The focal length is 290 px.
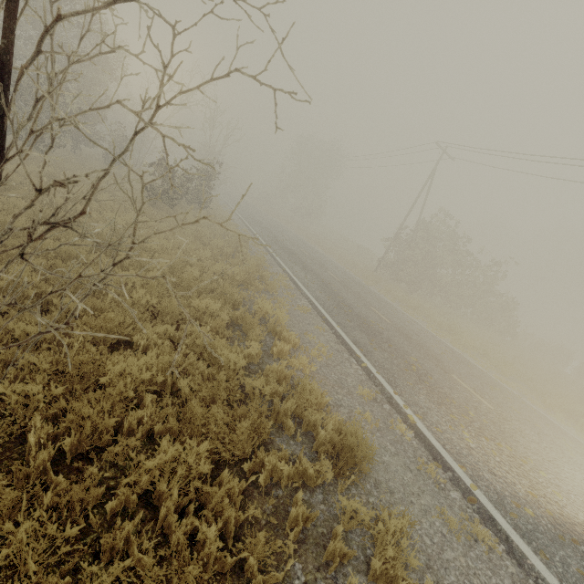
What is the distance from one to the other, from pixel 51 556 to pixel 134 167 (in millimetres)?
29307

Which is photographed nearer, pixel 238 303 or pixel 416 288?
pixel 238 303

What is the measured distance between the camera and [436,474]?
17.0 ft

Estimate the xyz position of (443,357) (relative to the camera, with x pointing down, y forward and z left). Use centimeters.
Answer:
(250, 1117, -581)

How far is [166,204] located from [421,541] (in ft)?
56.1

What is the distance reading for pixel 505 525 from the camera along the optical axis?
4523 mm

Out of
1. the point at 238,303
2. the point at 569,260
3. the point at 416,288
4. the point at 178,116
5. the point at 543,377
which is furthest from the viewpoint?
the point at 178,116

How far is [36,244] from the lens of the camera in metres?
6.36

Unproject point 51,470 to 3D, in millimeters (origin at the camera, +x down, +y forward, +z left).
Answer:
(1745, 2855, 2351)

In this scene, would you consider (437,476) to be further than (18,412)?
Yes

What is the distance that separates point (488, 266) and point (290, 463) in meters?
24.5

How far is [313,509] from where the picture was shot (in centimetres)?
369

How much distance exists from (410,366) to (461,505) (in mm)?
4418

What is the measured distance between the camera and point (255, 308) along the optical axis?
801cm

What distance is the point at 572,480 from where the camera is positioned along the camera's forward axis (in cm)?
639

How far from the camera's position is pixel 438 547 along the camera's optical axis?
3.89 meters

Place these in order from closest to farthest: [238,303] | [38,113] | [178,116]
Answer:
[38,113] → [238,303] → [178,116]

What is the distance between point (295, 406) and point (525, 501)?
176 inches

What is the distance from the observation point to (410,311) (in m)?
18.3

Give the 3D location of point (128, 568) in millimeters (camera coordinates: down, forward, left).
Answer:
(2505, 2650, 1487)

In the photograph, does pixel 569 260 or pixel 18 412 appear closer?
pixel 18 412
